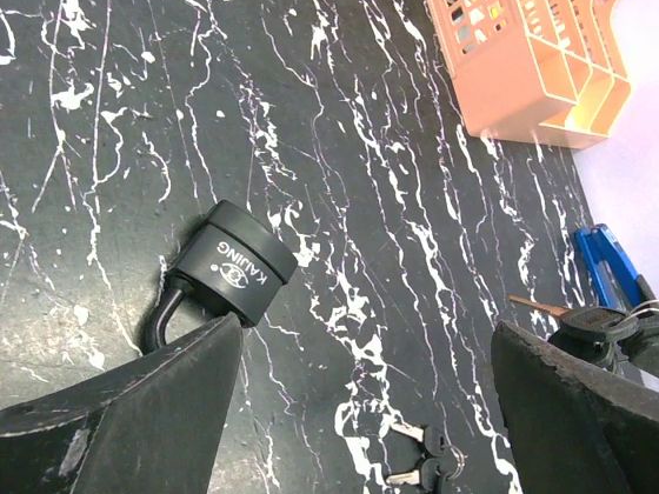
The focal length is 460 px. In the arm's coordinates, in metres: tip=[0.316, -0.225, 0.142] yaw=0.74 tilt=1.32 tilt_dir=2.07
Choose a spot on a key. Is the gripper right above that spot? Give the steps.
Key: pixel (427, 435)
Going straight down, the gripper lands at: (194, 372)
Offset right in the picture ~ 0.175 m
Offset up in the picture ~ -0.028 m
Picture right, in the arm's axes = (cos(yaw), sin(yaw)) = (cos(0.74), sin(0.74)) = (0.738, 0.674)
Picture up, in the arm's axes = (-sin(yaw), cos(yaw)) = (-0.674, 0.738)
Move = offset right * picture right + offset up * picture up = 0.175 * (0.738, 0.674) + (-0.028) * (-0.674, 0.738) = (0.148, 0.097) m
Target = tip + move = (0.316, -0.225) + (0.148, 0.097) = (0.464, -0.128) m
Distance to move = sqrt(0.148**2 + 0.097**2) = 0.177 m
Lined up (within 0.02 m)? 0.177 >= 0.02, so no
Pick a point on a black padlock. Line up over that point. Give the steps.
Black padlock: pixel (233, 265)
Going straight down, the gripper lands at: (194, 372)
Offset right in the picture ~ 0.002 m
Offset up in the picture ~ 0.052 m
Picture right, in the arm's axes = (cos(yaw), sin(yaw)) = (cos(0.74), sin(0.74)) = (0.738, 0.674)
Picture up, in the arm's axes = (-sin(yaw), cos(yaw)) = (-0.674, 0.738)
Move = offset right * picture right + offset up * picture up = 0.002 * (0.738, 0.674) + 0.052 * (-0.674, 0.738) = (-0.034, 0.040) m
Target = tip + move = (0.316, -0.225) + (-0.034, 0.040) = (0.282, -0.185) m
Distance to move = sqrt((-0.034)**2 + 0.040**2) = 0.052 m
Already lined up (within 0.02 m)? 0.052 >= 0.02, so no
